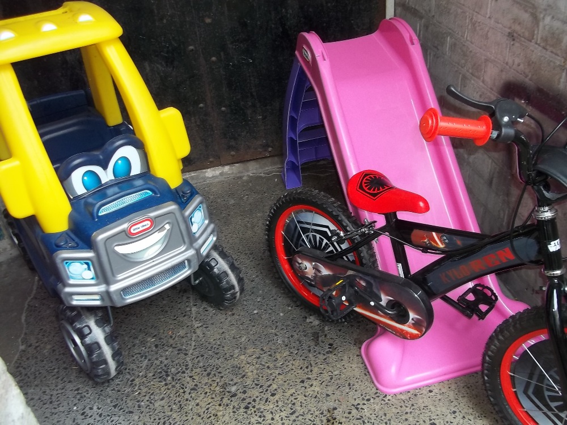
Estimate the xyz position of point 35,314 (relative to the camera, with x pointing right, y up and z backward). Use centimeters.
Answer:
(-108, -44, -218)

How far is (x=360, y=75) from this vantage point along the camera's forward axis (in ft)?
6.76

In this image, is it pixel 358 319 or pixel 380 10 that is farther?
pixel 380 10

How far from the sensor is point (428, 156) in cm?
199

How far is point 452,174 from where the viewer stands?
76.1 inches

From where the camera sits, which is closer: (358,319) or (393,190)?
(393,190)

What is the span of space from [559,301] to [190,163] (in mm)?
2118

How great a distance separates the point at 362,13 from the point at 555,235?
178 cm

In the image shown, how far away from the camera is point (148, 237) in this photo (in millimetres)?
1617

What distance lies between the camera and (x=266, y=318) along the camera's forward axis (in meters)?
2.06

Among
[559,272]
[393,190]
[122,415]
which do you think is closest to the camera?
[559,272]

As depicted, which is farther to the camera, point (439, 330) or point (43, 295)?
point (43, 295)

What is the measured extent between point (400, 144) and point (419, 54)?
0.39m

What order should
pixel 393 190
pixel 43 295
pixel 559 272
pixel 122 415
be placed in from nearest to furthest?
pixel 559 272, pixel 393 190, pixel 122 415, pixel 43 295

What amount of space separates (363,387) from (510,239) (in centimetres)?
78

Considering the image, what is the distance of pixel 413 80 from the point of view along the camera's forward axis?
6.76 ft

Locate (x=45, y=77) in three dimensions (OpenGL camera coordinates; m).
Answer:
(-1.14, 0.65, -2.39)

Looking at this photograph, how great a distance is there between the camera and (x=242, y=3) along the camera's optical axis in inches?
95.3

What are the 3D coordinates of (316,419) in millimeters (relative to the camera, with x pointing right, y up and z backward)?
(109, -692, -1667)

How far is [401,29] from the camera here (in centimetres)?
208

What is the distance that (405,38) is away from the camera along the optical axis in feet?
6.74

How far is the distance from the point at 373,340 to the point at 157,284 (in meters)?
0.80

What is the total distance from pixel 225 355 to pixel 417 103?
1.27 m
